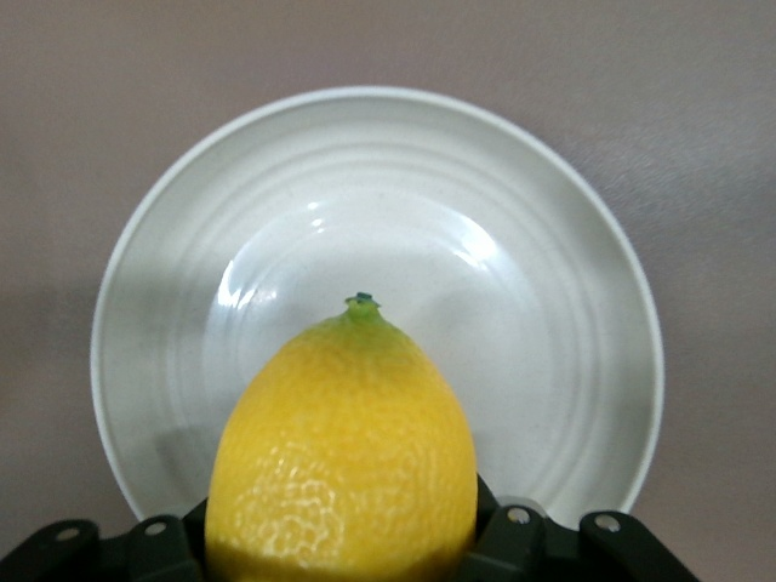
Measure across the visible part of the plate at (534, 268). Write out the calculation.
Actual size: about 20.2 cm
Opposite edges: (97, 300), (655, 310)
Apparent size = sqrt((655 - 97)^2 + (310 - 300)^2) = 558 px
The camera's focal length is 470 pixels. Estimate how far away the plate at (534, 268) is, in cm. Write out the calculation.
Distance from the camera = focal length * actual size / apparent size = 470 * 20.2 / 558 = 17.0 cm
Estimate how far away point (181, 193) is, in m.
0.170
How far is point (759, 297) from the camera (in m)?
0.177
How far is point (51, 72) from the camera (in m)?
0.194
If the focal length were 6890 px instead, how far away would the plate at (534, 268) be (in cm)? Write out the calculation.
Distance from the camera = focal length * actual size / apparent size = 6890 * 20.2 / 558 = 249.4 cm
